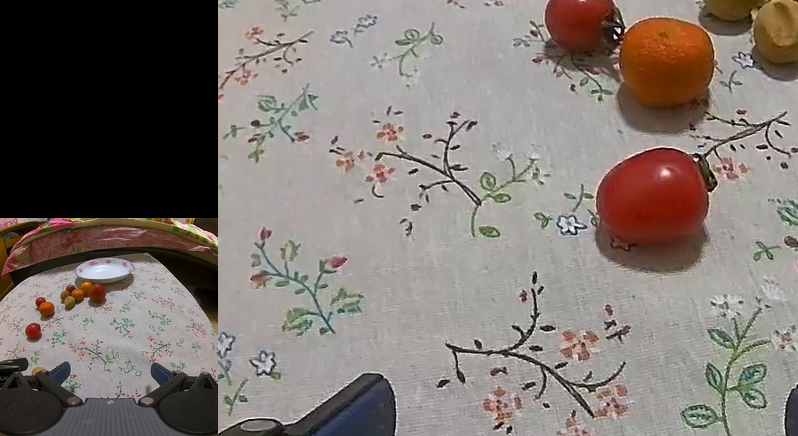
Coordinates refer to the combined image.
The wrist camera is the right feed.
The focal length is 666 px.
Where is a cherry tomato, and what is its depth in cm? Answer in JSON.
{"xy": [581, 17], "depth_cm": 25.5}
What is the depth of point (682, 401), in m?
0.187
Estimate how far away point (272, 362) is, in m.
0.195
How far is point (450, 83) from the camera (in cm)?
26.4
